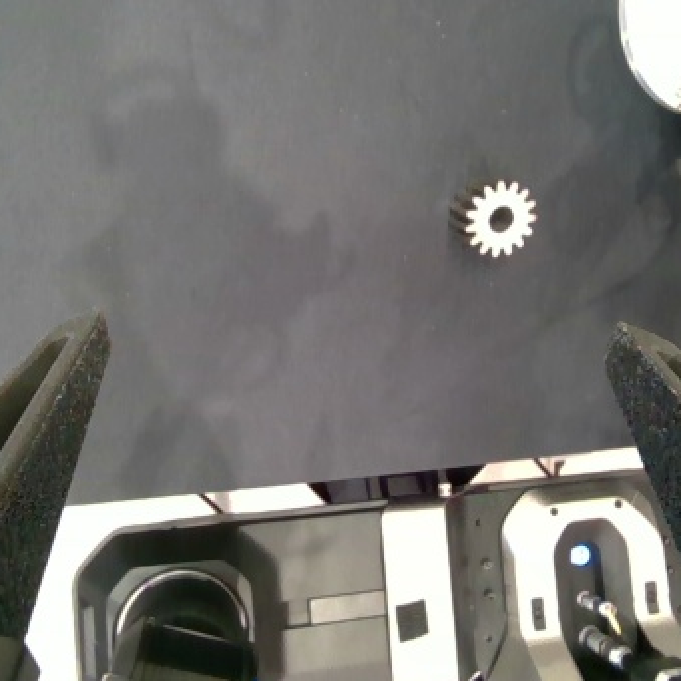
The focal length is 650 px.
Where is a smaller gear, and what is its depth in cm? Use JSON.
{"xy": [492, 218], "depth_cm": 37.1}
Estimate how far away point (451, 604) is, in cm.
50.6
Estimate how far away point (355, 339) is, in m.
0.399
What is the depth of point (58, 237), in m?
0.345
